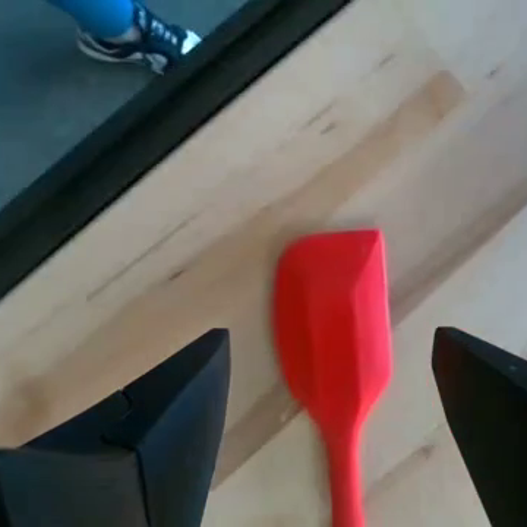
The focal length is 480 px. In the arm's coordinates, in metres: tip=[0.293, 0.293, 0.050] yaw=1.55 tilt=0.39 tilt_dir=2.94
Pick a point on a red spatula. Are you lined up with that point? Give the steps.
Red spatula: at (330, 302)
Spot straight below the gripper: (315, 322)
Offset right in the picture ≈ 0.005 m
Offset up in the picture ≈ 0.006 m
Picture right, in the arm's axes = (cos(yaw), sin(yaw)) = (cos(1.55), sin(1.55)) = (0.021, 1.000)
Picture up, in the arm's axes = (-sin(yaw), cos(yaw)) = (-1.000, 0.021)
Move = offset right × picture right + offset up × picture up = 0.005 × (0.021, 1.000) + 0.006 × (-1.000, 0.021) = (-0.006, 0.005) m
Goal = tip + move = (0.293, 0.293) + (-0.006, 0.005) = (0.287, 0.298) m
Distance to move = √((-0.006)² + 0.005²) = 0.008 m
Lined up (within 0.02 m)? 0.008 < 0.02, so yes
